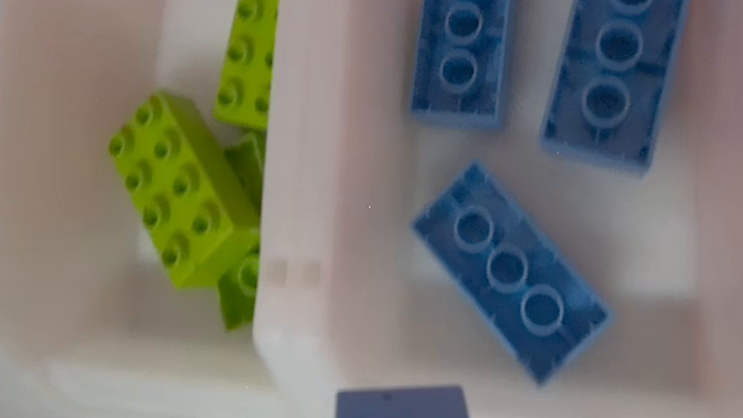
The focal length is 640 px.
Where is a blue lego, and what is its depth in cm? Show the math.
Position in the image: (530, 294)
Edges: (440, 195), (579, 352)
Size in pixels = √((579 - 440)² + (352 - 195)²) = 210 px
Physical size ≈ 6.3 cm
Distance from the camera = focal length × physical size / size in pixels = 640 × 6.3 / 210 = 19.2 cm
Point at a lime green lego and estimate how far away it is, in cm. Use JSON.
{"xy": [240, 105], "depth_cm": 24.0}
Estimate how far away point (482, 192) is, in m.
0.211
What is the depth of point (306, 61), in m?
0.173
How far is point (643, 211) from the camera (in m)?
0.217
